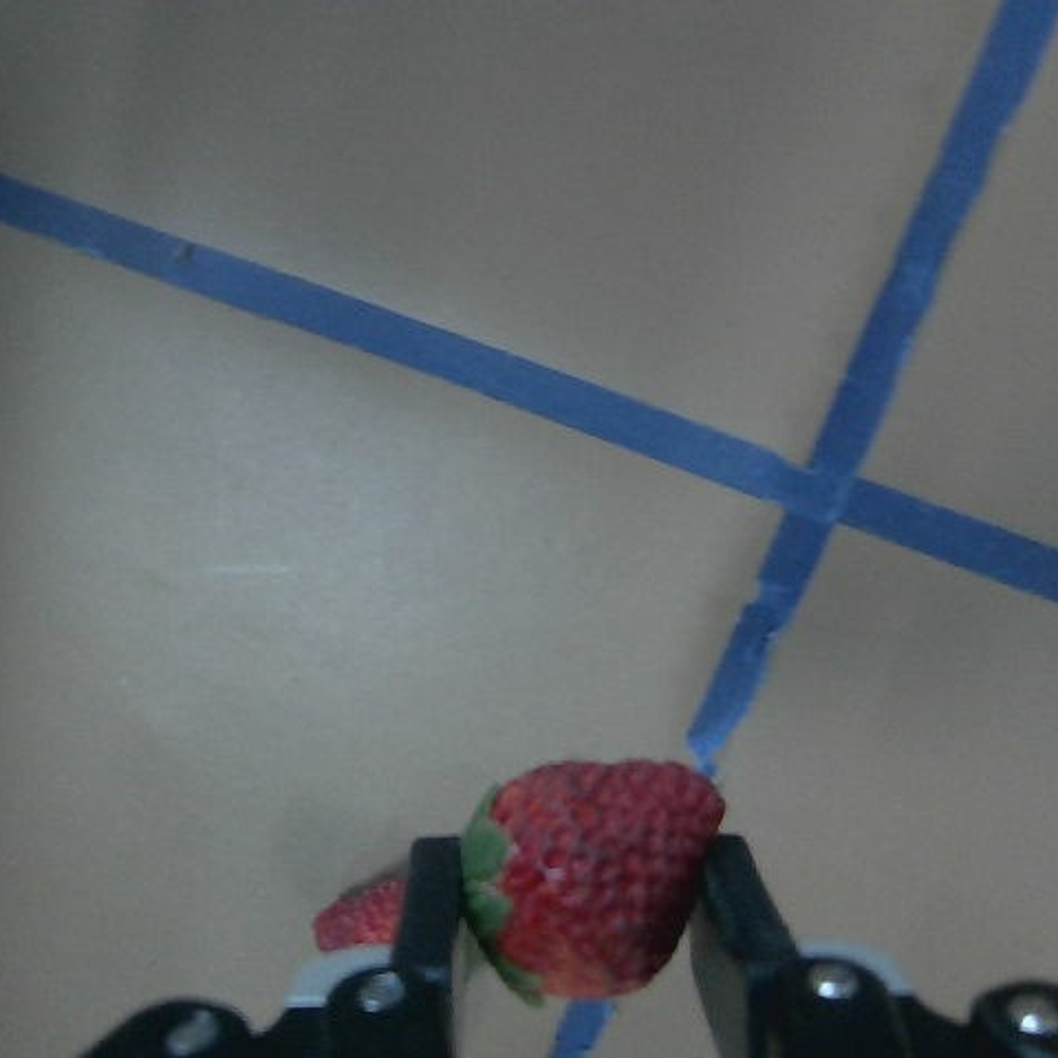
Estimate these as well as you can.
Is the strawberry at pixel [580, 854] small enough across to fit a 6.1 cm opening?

Yes.

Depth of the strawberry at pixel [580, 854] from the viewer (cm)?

13.3 cm.

